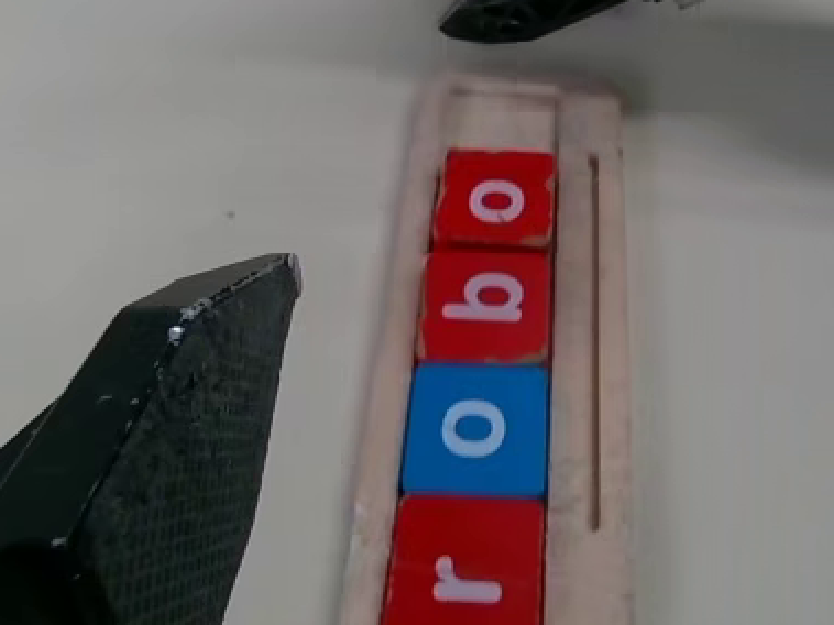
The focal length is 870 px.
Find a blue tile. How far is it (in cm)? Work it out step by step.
Pixel: (476, 436)
Opposite edges: (409, 428), (547, 432)
Span in the image = sqrt((547 - 409)^2 + (432 - 428)^2) = 138 px
True span: about 3.0 cm
Depth = focal length * true span / span in the image = 870 * 3.0 / 138 = 18.9 cm
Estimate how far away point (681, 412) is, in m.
0.20
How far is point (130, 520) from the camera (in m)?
0.06
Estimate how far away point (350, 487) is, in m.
0.19
